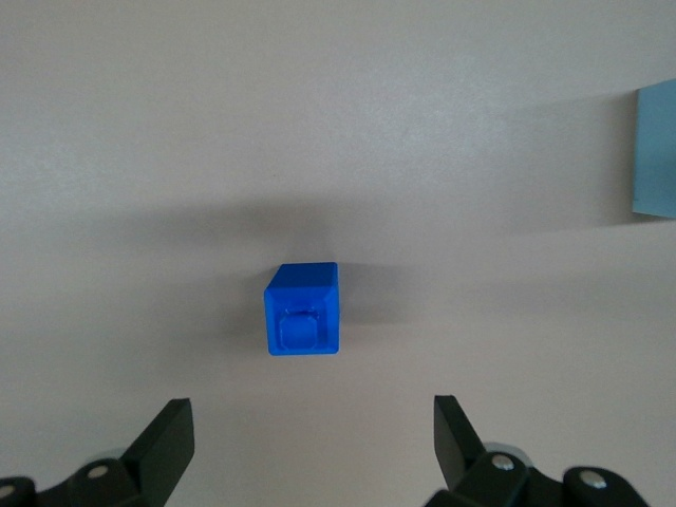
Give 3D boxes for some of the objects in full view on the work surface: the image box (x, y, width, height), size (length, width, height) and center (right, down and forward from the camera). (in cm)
blue plastic cube: [264, 263, 75, 93]; [4.5, 4.4, 7.8]; [-2.2, 3.4, 28.7] cm

